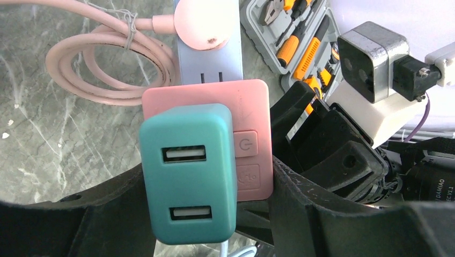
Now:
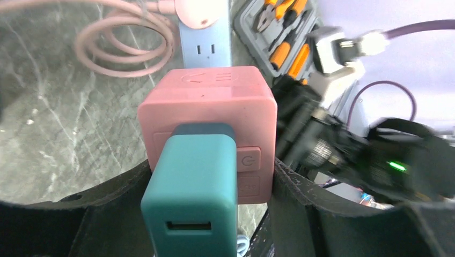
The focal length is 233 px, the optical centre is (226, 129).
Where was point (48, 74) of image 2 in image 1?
[25, 79]
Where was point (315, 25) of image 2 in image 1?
[325, 16]
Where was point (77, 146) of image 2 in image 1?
[63, 160]
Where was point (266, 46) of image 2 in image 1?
[273, 40]
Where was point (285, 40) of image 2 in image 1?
[293, 34]
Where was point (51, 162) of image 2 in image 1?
[33, 180]
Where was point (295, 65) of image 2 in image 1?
[304, 61]
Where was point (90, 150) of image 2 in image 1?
[79, 163]
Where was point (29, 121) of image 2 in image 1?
[4, 135]
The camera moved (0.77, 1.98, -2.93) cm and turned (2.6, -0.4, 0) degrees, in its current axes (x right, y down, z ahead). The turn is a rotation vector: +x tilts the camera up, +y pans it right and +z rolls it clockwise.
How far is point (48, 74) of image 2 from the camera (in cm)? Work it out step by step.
In image 1: (25, 79)
Lens distortion: small
Corrected for the turn = (25, 79) rotated by (-2.6, 0.4, 0) degrees = (30, 90)
Parallax in x = 30 - 48 = -18 px
Pixels from centre = 30 - 226 = -196 px
Depth = (focal length · move right - pixels from centre · move ahead) / parallax = (233 · 0.77 - (-196) · (-2.93)) / (-18) = (179.41 - 574.28) / (-18) = -394.87 / (-18) = 21.9 cm
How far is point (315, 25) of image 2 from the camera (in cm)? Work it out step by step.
In image 1: (325, 16)
Lens distortion: small
Corrected for the turn = (325, 16) rotated by (-2.6, 0.4, 0) degrees = (325, 28)
Parallax in x = 325 - 315 = 10 px
Pixels from centre = 325 - 226 = 99 px
Depth = (focal length · move right - pixels from centre · move ahead) / parallax = (233 · 0.77 - 99 · (-2.93)) / 10 = (179.41 - (-290.07)) / 10 = 469.48 / 10 = 46.9 cm
